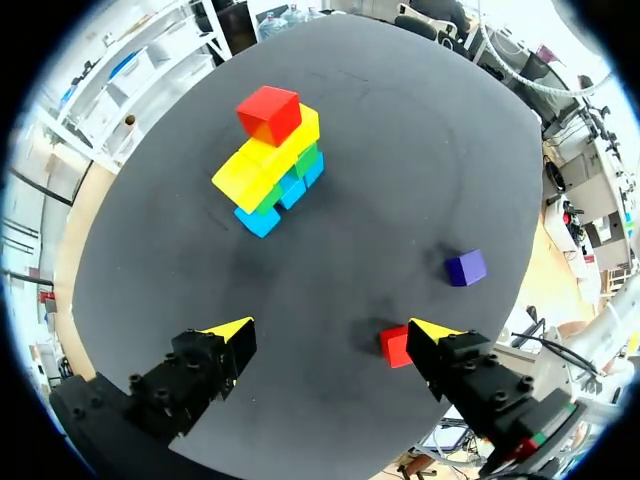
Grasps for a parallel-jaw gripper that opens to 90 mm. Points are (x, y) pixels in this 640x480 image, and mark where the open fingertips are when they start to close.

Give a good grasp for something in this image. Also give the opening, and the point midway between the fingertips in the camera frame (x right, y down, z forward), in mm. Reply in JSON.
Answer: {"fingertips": [[234, 128], [329, 129]], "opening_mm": 78, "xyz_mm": [-39, -89, 138]}

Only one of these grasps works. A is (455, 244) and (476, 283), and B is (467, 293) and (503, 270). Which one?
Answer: A

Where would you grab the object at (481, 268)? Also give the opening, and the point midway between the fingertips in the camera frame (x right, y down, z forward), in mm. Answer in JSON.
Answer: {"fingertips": [[460, 247], [462, 291]], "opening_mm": 48, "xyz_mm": [143, 27, 195]}

